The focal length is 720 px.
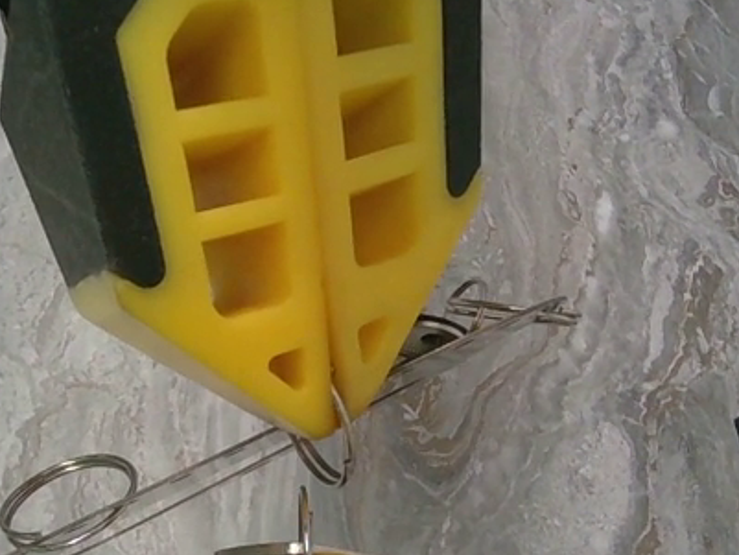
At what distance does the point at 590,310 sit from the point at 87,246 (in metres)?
0.378

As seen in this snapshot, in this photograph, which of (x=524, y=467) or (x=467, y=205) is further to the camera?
(x=524, y=467)

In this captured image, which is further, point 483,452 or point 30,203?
point 483,452

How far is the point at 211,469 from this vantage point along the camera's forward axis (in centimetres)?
28.6

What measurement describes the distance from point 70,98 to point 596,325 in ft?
1.276

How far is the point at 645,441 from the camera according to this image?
1.317 ft

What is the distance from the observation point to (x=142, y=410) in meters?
0.283

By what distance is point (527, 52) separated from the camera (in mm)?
492

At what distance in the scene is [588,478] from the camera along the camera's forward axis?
0.374 metres

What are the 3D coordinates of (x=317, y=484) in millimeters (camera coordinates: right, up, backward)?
(-22, -89, -304)

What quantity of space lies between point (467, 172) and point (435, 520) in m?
0.260

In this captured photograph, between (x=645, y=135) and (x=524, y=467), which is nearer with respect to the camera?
(x=524, y=467)

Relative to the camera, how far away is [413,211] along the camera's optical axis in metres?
0.094

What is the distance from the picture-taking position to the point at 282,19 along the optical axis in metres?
0.077

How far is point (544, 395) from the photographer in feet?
1.254

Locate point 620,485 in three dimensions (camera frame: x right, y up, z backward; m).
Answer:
(0.130, -0.109, -0.381)

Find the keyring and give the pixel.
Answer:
(338, 436)

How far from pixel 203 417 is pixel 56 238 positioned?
20.9 centimetres
